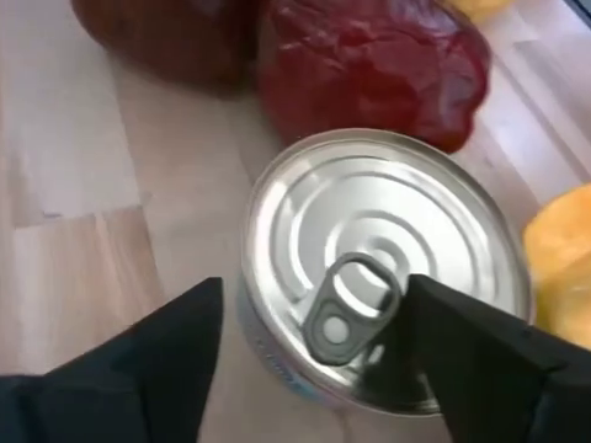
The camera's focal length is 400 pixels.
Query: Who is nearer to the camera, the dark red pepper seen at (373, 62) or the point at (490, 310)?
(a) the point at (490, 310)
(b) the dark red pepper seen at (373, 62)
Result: a
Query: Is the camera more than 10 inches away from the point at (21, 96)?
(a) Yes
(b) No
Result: b
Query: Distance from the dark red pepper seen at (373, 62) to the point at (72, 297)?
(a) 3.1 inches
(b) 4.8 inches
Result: b
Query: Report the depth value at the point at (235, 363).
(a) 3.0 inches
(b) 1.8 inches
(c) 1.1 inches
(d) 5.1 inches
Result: d
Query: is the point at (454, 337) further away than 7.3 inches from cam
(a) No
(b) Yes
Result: a
